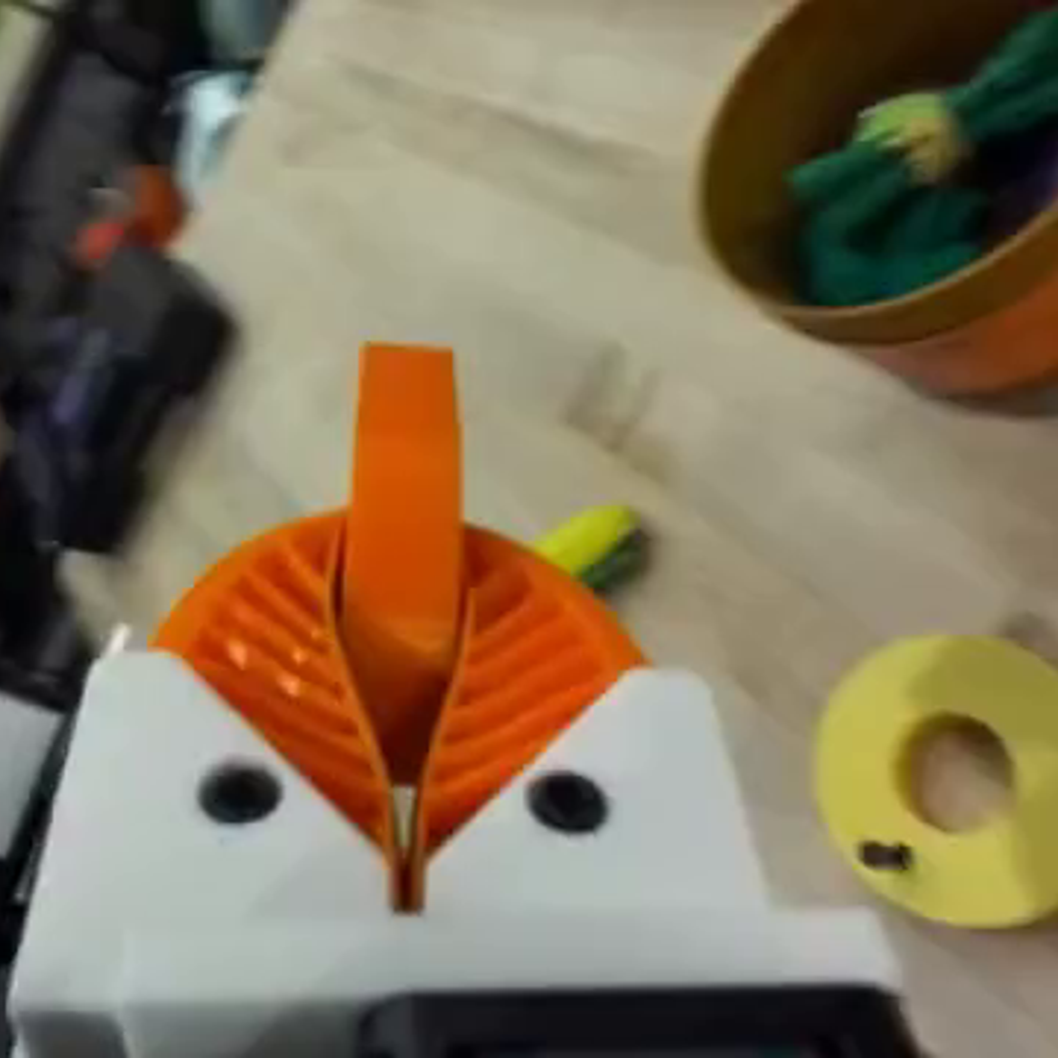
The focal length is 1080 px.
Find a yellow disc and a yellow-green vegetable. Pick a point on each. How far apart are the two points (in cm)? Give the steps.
Yellow disc: at (971, 771), depth ≈ 34.0 cm
Yellow-green vegetable: at (586, 545), depth ≈ 46.7 cm
Offset across the image ≈ 11.8 cm
Depth offset = 46.7 − 34.0 = 12.7 cm
Total distance = √(offset across the image² + depth offset²) = √(11.8² + 12.7²) = 17.3 cm
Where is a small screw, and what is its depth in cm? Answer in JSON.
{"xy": [880, 856], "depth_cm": 33.7}
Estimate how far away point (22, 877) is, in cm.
41.1
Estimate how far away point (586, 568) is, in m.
0.470
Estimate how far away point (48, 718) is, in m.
0.424
